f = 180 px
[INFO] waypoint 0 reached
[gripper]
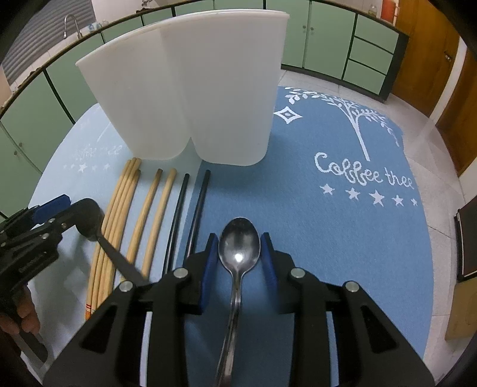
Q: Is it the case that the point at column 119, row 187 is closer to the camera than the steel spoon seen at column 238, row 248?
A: No.
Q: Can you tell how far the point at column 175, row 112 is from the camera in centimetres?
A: 12.2 centimeters.
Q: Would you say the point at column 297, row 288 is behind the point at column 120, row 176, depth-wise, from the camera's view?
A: No.
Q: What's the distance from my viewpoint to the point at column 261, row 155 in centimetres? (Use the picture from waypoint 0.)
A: Its depth is about 15.3 centimeters.
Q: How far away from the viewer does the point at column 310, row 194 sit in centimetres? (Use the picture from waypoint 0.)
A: The depth is 14.2 centimeters.
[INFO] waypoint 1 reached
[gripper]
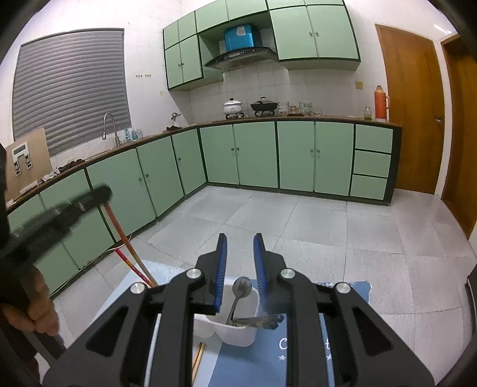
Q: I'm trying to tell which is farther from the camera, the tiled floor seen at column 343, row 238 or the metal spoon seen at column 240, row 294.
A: The tiled floor sits farther back.
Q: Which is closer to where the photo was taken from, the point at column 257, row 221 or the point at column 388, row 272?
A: The point at column 388, row 272, I think.
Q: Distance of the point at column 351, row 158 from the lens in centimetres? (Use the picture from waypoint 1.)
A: Roughly 137.9 centimeters.
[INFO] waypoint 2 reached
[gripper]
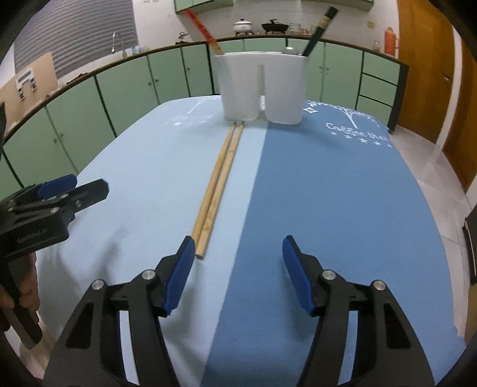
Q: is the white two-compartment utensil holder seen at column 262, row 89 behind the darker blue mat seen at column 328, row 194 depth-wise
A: Yes.
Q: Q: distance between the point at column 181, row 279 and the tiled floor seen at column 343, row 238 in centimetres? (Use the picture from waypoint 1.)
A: About 134.4 centimeters.
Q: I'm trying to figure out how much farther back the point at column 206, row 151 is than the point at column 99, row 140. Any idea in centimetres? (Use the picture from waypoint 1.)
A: Approximately 68.1 centimeters.
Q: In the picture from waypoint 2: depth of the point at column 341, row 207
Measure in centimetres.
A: It's about 16.1 centimeters away.
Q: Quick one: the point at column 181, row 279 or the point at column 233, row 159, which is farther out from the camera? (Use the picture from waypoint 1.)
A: the point at column 233, row 159
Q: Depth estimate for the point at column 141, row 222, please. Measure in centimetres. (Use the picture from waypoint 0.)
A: About 13.2 centimeters.
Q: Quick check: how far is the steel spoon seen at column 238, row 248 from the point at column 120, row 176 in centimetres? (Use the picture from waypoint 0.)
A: My estimate is 13.9 centimeters.
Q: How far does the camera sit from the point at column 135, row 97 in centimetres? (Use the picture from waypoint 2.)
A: Depth: 117.4 centimeters.
